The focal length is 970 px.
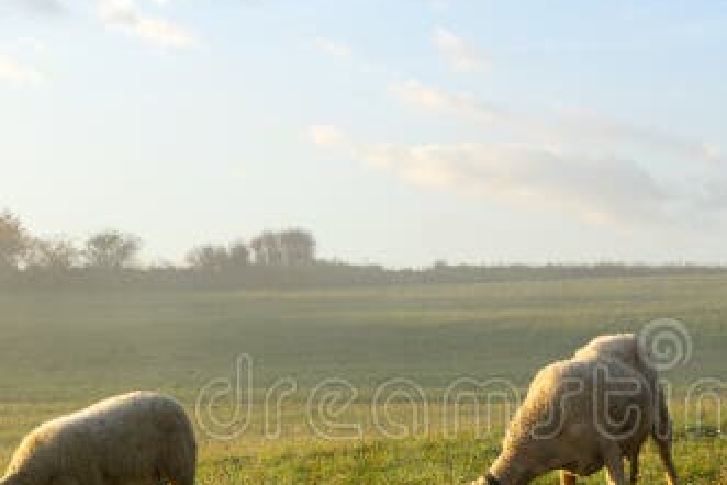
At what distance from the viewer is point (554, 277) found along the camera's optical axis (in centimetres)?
7725

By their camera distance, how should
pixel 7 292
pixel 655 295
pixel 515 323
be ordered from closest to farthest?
pixel 515 323, pixel 655 295, pixel 7 292

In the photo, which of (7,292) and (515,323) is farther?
(7,292)

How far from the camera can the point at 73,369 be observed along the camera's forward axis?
43.7 metres

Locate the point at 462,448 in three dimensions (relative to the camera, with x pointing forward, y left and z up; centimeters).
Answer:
(1505, -156, -326)

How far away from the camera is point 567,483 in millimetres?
9771

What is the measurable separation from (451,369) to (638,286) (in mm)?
31652

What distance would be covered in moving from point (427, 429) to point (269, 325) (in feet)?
118

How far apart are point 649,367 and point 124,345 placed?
136ft

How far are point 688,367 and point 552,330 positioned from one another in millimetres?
12509

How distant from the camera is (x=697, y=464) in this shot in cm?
1183

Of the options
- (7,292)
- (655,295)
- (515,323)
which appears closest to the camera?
(515,323)

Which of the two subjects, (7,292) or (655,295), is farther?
(7,292)

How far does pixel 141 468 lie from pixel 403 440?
7165mm

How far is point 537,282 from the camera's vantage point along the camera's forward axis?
243 feet

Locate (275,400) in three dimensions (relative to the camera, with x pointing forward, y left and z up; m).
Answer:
(33.09, 2.86, -5.36)

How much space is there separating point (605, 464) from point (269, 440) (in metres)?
13.5

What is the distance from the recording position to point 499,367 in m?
38.1

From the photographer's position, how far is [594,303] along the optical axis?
58074 mm

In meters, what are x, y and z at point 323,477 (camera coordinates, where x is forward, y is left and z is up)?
(13.80, 0.55, -3.36)

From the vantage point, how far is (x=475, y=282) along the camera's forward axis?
78.0 m

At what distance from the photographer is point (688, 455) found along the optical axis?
12.6 meters
